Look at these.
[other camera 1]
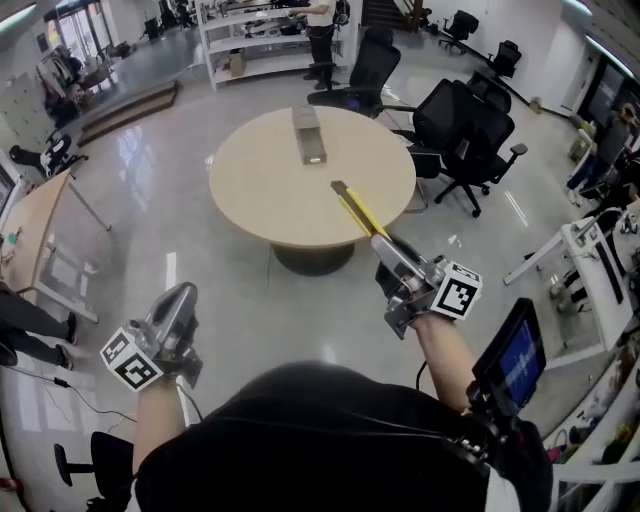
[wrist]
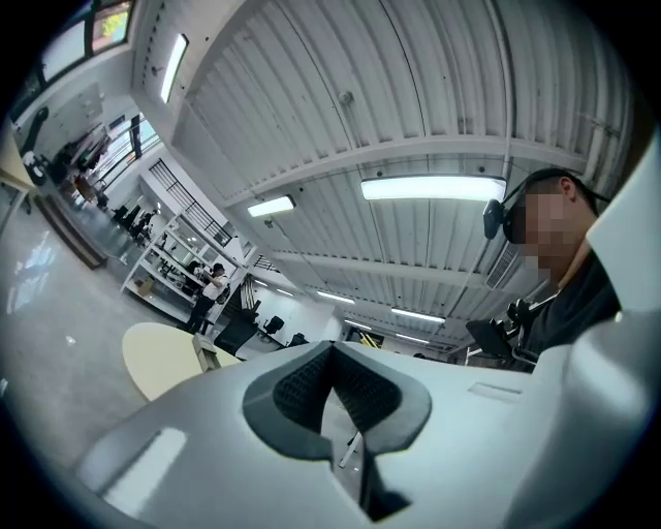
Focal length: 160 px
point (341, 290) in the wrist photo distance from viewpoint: 4.91 metres
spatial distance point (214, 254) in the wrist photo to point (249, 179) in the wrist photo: 7.74 metres
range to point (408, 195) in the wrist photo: 1.18 metres
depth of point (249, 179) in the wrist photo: 2.36 metres
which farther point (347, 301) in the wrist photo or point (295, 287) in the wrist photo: point (295, 287) in the wrist photo
